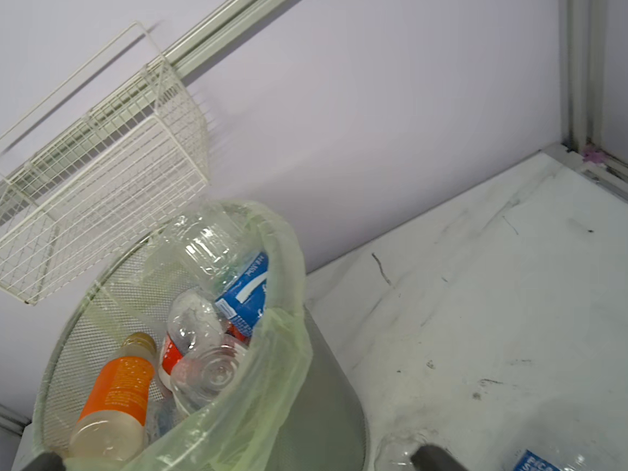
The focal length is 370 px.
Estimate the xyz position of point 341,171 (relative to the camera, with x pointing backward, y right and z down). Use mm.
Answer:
(-587, 34, -91)

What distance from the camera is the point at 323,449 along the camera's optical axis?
0.350 m

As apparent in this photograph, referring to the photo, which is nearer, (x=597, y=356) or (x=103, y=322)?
(x=103, y=322)

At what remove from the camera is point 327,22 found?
0.465 meters

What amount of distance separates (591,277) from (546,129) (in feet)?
0.821

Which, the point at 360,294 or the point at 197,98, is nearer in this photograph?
the point at 197,98

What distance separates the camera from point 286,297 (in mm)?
252

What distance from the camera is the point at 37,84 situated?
15.37 inches

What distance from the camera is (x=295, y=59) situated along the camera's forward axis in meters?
0.476

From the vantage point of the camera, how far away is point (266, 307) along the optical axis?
248 millimetres

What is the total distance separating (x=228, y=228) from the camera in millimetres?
339

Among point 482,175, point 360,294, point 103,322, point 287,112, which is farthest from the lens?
point 482,175

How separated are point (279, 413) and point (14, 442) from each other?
85.1 cm

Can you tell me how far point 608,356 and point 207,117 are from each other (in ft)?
1.656

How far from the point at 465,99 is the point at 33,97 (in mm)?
572

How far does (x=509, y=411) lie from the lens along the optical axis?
42.4 centimetres

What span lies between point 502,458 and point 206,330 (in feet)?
1.036

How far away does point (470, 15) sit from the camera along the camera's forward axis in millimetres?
515

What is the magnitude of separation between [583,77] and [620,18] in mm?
75

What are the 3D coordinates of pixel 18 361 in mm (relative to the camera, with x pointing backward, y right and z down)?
(-620, -592, 236)

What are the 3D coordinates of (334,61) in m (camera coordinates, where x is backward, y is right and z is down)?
(-0.494, 0.018, -0.205)

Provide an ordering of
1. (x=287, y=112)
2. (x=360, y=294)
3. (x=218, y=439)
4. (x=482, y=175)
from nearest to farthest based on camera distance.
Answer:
1. (x=218, y=439)
2. (x=287, y=112)
3. (x=360, y=294)
4. (x=482, y=175)

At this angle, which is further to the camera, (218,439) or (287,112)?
(287,112)
